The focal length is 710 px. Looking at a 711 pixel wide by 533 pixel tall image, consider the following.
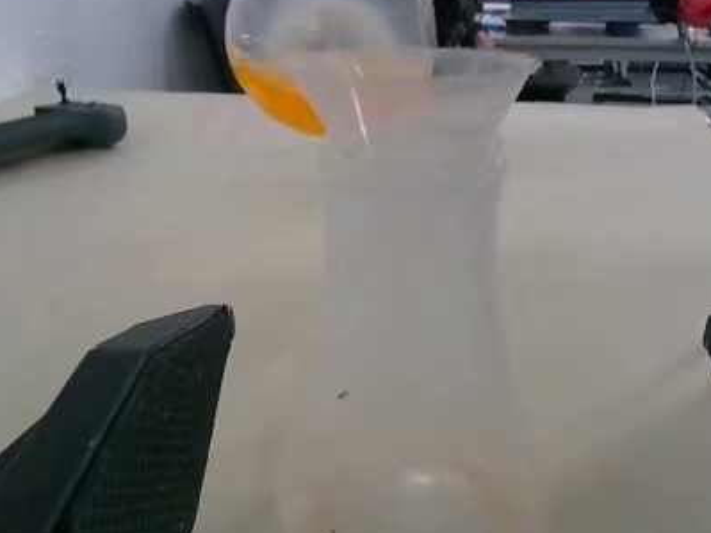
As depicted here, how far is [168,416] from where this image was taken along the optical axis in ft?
0.257

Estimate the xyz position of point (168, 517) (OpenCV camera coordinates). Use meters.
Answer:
(-0.020, 0.027, 0.077)

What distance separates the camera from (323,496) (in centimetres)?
24.5

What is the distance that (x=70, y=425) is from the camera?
2.62 inches

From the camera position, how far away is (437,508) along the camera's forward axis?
0.237 m

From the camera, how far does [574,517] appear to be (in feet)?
0.756

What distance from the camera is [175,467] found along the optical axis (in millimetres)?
80

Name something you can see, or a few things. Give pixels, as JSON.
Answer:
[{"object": "orange liquid", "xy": [282, 93]}, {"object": "clear cup", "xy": [318, 36]}, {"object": "funnel", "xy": [421, 90]}]

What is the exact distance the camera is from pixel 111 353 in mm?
78

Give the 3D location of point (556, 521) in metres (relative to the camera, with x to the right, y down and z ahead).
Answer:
(0.068, 0.086, 0.229)

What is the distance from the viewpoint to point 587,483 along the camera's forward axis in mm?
243
